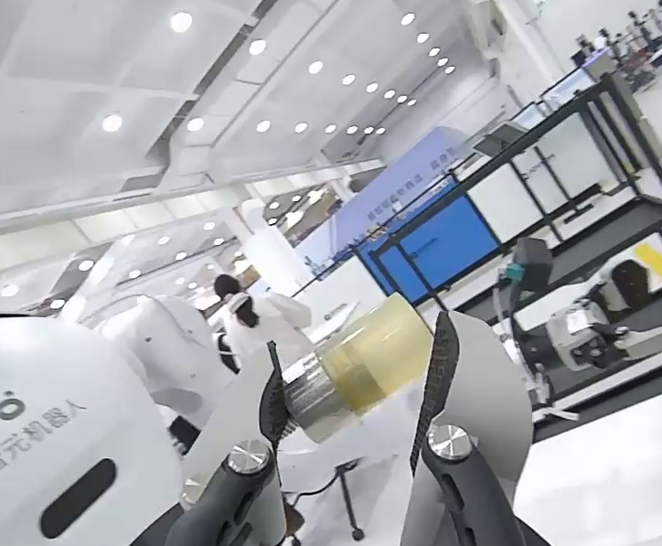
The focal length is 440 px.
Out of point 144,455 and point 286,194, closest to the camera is point 144,455.
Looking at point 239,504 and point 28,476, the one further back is point 28,476.
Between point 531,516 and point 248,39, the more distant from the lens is point 248,39.
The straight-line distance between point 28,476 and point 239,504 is 290 mm.
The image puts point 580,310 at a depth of 473 mm.
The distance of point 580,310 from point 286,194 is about 5449 mm.
